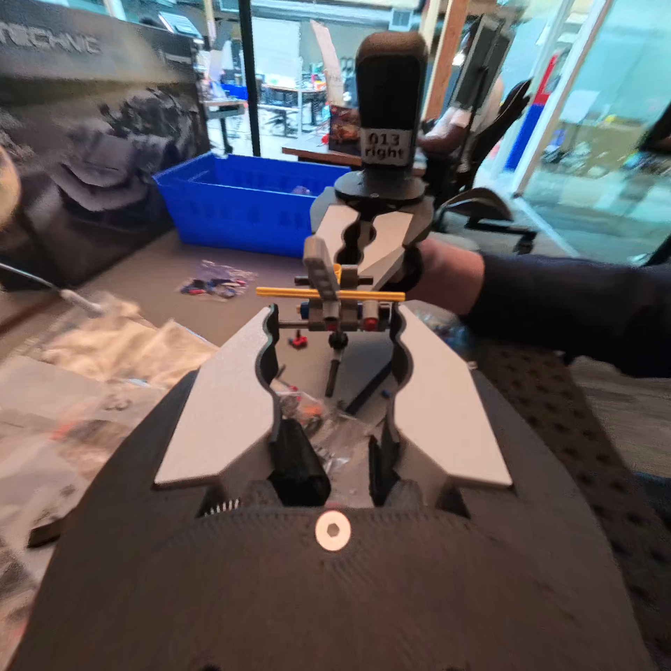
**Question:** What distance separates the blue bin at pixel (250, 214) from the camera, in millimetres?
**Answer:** 429 millimetres.

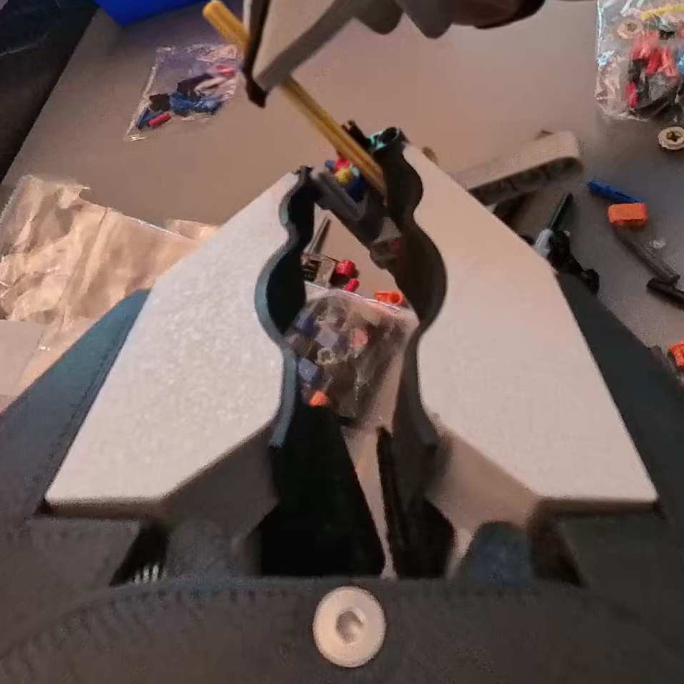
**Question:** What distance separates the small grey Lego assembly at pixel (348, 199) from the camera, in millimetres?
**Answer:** 134 millimetres.

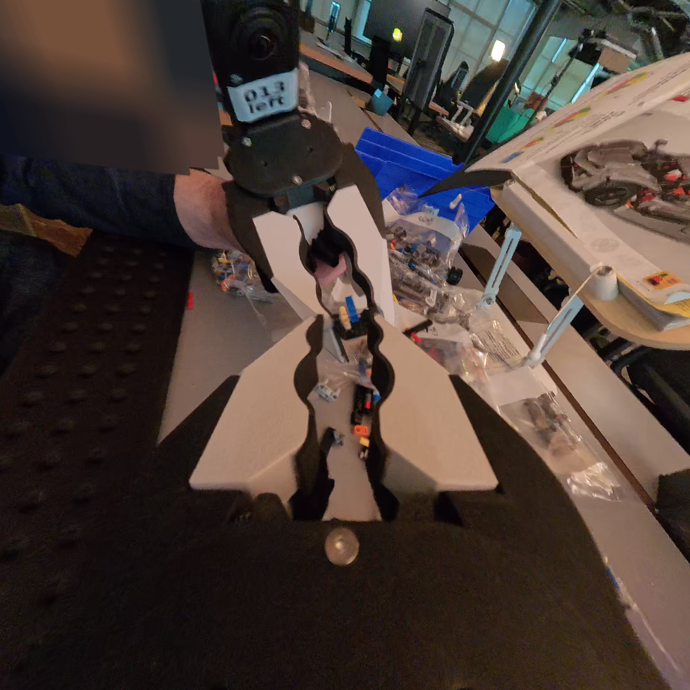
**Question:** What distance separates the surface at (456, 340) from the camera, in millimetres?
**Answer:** 350 millimetres.

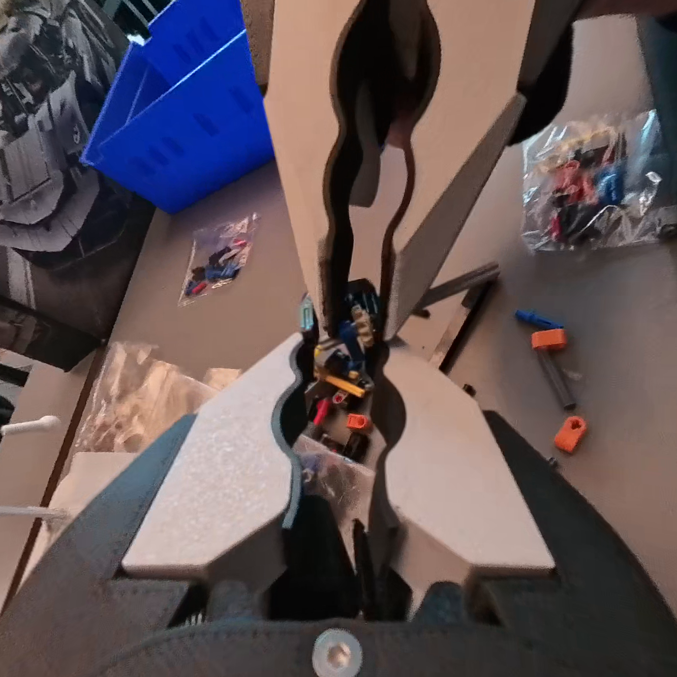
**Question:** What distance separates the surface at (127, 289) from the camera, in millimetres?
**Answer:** 492 millimetres.

